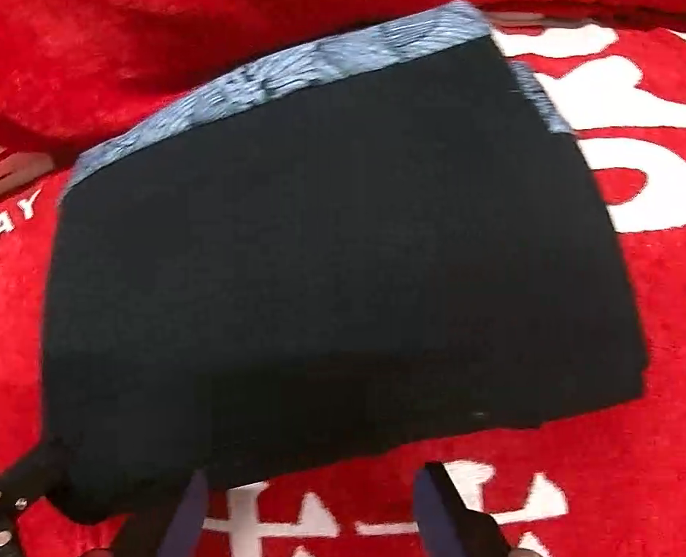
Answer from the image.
Q: Find the real distance, not the image one, between the surface at <376, 77> and the surface at <101, 119>. In cm, please.
A: 23 cm
Q: distance camera the surface at <578, 365>
In cm, please.
A: 14 cm
Q: Which one is closer up, the surface at <101, 119> or the surface at <618, 552>?
A: The surface at <618, 552>
